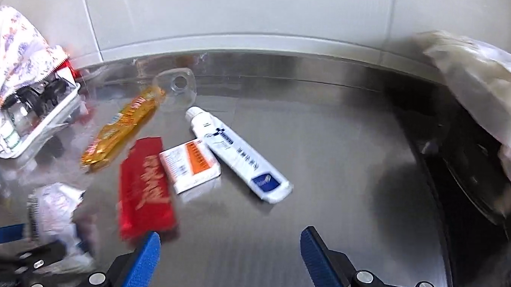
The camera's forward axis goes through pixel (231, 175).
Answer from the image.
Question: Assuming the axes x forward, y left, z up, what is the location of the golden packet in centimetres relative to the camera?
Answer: (30.2, 15.5, 5.7)

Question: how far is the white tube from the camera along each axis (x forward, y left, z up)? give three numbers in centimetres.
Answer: (26.1, -0.5, 2.0)

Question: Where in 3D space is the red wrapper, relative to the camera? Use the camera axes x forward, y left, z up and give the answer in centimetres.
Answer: (22.6, 8.8, -1.7)

